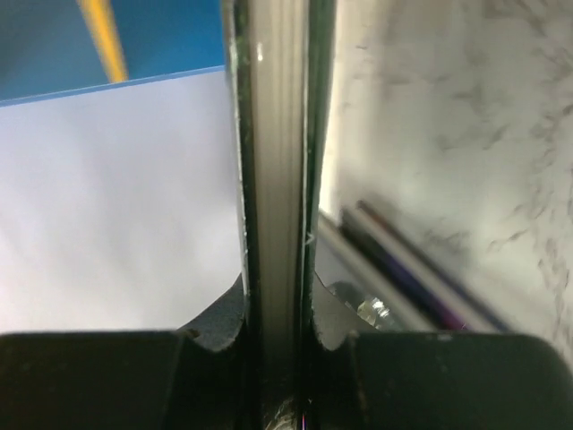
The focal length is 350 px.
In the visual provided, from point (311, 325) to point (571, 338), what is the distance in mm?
132

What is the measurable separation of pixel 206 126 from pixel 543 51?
0.507 m

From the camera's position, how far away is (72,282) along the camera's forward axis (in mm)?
572

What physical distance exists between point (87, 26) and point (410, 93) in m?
0.341

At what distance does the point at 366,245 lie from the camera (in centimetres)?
26.0

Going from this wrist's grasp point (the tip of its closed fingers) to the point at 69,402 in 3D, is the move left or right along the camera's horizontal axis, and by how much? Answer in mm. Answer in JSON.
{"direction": "left", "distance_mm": 17}

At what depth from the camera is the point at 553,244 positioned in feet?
0.459

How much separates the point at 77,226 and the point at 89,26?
1.007 feet

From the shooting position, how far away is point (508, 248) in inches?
6.29

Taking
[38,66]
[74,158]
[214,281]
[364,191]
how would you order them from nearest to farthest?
[364,191] < [38,66] < [74,158] < [214,281]

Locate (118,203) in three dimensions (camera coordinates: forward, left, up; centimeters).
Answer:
(55.7, 26.6, 1.9)

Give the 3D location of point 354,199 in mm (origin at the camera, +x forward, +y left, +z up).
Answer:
(272, -54, 13)

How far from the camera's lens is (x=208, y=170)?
603 millimetres

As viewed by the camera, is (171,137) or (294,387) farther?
(171,137)

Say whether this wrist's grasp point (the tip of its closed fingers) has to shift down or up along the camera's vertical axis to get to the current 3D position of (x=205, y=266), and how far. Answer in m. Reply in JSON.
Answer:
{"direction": "down", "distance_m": 0.076}

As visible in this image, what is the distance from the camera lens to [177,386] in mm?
36

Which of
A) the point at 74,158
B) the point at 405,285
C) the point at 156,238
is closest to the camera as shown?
the point at 405,285

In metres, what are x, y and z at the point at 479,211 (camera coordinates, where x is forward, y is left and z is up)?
(0.169, -0.094, 0.002)

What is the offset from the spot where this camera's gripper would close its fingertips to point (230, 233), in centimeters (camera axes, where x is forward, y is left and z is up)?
(52.2, 10.2, -1.3)

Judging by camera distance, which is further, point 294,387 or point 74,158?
point 74,158

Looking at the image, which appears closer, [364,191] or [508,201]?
[508,201]

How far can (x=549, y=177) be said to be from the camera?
13.4 cm

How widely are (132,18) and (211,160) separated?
264 mm

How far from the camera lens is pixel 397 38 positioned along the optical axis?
7.29 inches

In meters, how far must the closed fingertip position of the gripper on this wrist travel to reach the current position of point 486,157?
0.105

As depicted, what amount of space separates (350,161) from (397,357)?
239 millimetres

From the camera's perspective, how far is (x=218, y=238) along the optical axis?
662 millimetres
